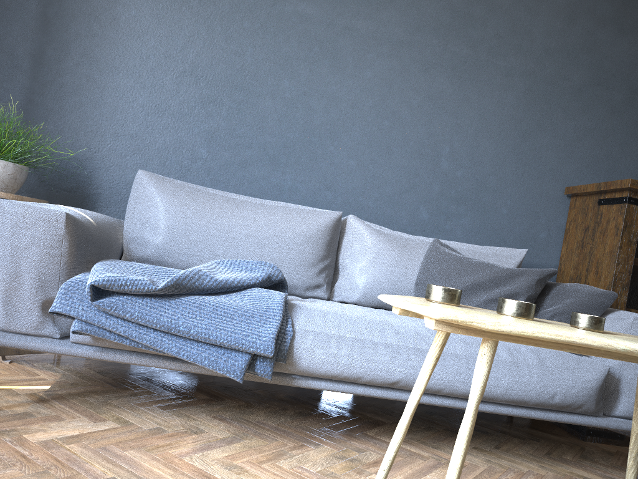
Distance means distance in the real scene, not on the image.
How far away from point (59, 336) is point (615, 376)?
185 cm

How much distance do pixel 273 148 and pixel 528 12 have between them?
1.49 m

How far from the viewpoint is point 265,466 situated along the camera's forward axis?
1.51 meters

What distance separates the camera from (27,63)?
235 centimetres

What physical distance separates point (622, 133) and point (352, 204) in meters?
1.52

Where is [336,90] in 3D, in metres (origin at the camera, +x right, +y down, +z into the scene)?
(0.08, -0.75, 2.62)

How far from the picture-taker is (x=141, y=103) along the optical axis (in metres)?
2.45

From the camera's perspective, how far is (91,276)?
152cm

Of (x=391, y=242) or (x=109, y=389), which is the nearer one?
(x=109, y=389)

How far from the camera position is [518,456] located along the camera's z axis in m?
2.04

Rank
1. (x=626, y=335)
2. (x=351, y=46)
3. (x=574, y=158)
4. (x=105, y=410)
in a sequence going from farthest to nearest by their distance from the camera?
(x=574, y=158), (x=351, y=46), (x=105, y=410), (x=626, y=335)

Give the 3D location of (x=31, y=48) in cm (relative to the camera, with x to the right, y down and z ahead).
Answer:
(-123, -85, 236)

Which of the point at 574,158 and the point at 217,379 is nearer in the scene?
the point at 217,379

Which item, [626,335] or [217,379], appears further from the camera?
[217,379]

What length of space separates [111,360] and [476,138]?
2022 millimetres

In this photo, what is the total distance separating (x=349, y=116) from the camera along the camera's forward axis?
2.63m

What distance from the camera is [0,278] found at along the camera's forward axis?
152cm

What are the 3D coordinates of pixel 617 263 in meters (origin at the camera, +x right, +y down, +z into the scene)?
(1.32, 0.07, 2.45)

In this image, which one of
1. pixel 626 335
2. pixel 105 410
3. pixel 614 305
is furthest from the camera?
pixel 614 305

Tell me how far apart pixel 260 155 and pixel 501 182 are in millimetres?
1224

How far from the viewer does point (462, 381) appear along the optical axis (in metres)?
1.73

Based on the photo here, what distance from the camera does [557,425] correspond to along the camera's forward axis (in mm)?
2627

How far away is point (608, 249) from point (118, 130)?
7.42 ft
